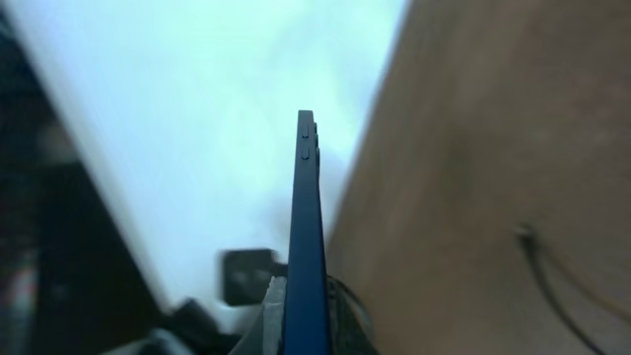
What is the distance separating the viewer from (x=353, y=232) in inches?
25.04

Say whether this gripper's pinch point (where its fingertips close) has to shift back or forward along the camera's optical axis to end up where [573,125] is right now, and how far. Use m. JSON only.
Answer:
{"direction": "forward", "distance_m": 0.158}

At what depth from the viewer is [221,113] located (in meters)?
0.40

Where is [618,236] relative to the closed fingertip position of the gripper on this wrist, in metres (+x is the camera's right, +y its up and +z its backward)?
(0.232, -0.010, -0.145)

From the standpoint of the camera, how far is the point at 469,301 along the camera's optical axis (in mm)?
389

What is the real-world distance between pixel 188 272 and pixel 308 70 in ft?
1.52

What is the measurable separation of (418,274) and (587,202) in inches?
10.23

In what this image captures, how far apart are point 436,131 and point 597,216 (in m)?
0.18

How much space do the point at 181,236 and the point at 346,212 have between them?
310 mm

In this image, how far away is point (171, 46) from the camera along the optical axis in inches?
12.40

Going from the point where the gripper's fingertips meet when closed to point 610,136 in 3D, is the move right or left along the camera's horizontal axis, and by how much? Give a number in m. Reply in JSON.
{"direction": "right", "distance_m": 0.219}

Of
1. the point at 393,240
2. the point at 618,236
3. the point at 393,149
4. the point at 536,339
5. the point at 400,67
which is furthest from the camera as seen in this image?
the point at 393,240

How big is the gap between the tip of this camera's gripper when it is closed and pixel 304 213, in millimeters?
24

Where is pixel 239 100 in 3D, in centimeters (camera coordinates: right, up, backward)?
(-9.0, 9.3, -39.1)

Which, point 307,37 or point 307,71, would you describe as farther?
point 307,71

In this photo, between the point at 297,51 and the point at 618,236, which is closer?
the point at 618,236

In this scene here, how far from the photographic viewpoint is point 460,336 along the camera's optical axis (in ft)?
1.36

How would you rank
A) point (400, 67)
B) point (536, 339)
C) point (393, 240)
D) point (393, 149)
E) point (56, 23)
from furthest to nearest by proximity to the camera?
1. point (393, 240)
2. point (393, 149)
3. point (400, 67)
4. point (536, 339)
5. point (56, 23)

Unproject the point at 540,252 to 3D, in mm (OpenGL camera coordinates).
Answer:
(213, -72, -297)

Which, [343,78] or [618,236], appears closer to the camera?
[618,236]

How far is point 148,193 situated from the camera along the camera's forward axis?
44.1cm

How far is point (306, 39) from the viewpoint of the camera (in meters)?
0.37

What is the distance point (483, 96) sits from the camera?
0.32 metres

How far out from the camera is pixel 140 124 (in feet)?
1.19

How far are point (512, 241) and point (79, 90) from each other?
45.6 centimetres

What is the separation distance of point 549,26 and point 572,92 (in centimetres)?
5.6

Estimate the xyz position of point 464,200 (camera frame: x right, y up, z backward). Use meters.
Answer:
(0.175, -0.028, -0.367)
